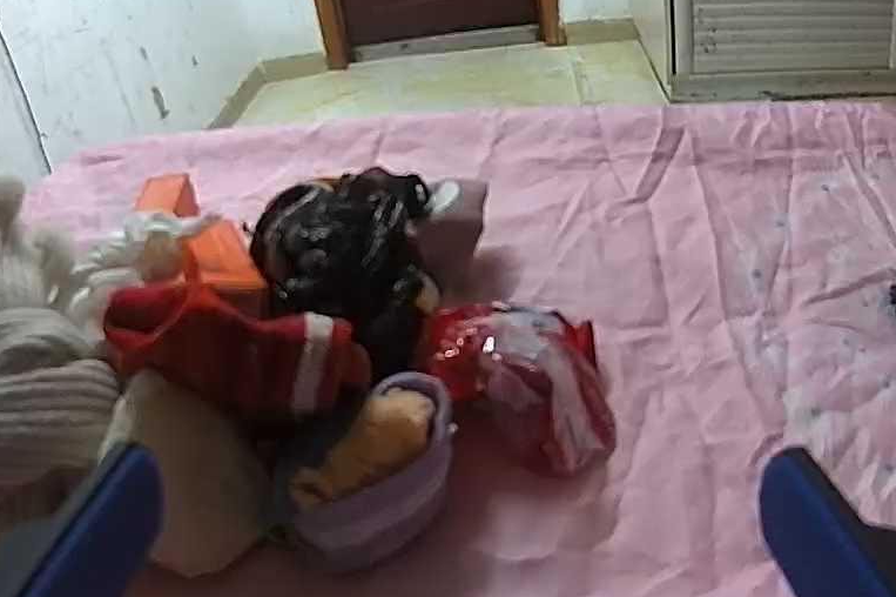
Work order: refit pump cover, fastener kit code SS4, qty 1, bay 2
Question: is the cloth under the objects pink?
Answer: Yes, the objects are lying on a pink cloth.

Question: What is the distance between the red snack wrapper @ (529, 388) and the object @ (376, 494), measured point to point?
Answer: 0.054 m

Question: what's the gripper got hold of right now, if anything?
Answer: Nothing, the blue-tipped jaws are open with no object gripped between them.

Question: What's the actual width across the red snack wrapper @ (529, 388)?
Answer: 0.040 m

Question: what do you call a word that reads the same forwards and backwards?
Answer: A palindrome

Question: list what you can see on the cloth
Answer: There's a shiny black bundle, a red and clear plastic package, a red fabric item with a white stripe, some orange box-like items, a purple container with something tan in it, and pale ropy or knitted material.

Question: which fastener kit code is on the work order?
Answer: SS4

